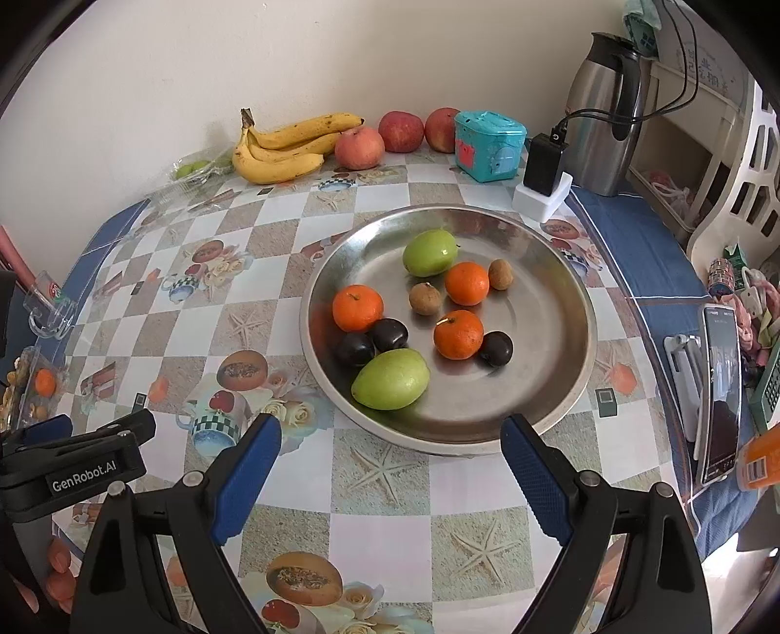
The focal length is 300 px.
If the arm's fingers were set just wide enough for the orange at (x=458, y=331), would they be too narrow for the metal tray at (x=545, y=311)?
yes
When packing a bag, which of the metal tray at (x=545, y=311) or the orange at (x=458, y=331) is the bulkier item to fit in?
the metal tray
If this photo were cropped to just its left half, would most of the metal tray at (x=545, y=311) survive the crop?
no
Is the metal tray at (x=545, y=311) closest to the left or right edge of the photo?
right
